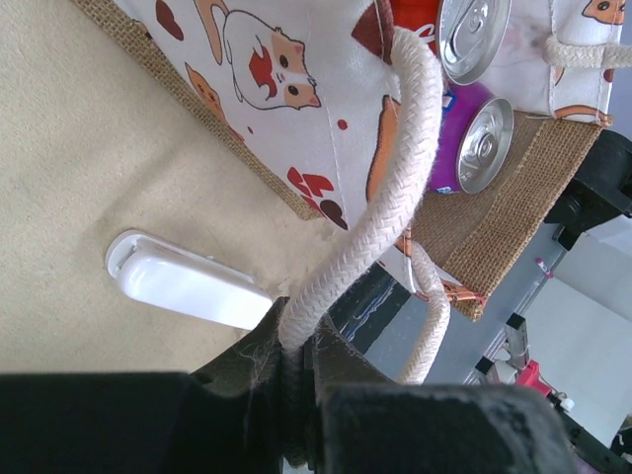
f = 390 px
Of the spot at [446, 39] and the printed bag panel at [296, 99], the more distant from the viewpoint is the spot at [446, 39].
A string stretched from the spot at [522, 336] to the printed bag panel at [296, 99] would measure 34 inches.
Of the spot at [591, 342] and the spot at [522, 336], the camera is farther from the spot at [591, 342].
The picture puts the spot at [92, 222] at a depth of 8 inches.
